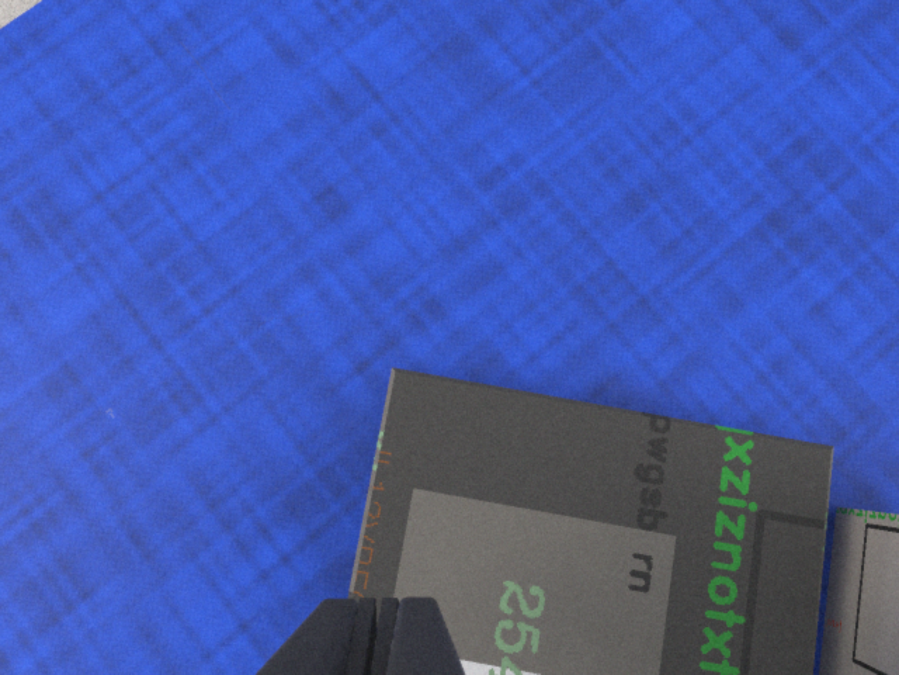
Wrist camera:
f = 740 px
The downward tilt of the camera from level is 81°.
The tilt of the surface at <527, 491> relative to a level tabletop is 0°.
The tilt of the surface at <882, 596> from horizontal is 90°.
